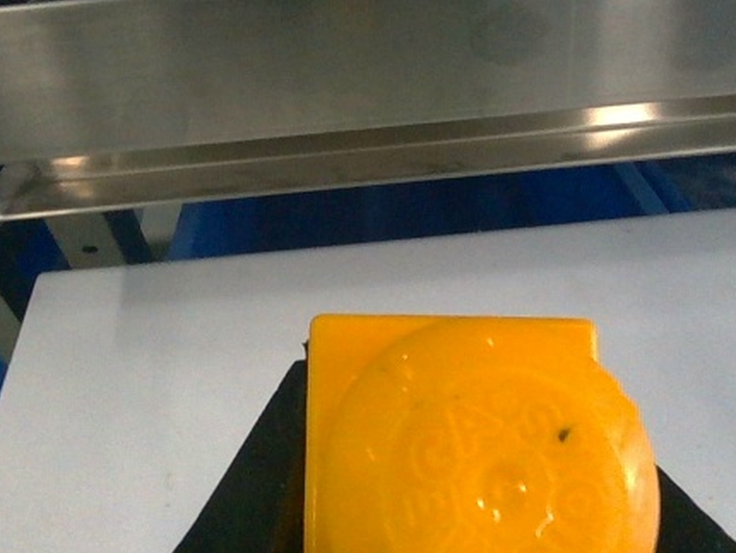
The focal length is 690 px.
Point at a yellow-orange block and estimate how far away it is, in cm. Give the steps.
Pixel: (478, 475)
Opposite edges: (308, 474), (656, 474)
Size in the image = 656 - 308 = 348 px
Physical size ≈ 3.3 cm
Distance = focal length * physical size / size in the image = 690 * 3.3 / 348 = 6.5 cm
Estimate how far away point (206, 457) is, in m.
0.322
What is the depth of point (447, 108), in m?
0.299
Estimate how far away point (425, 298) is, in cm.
37.8
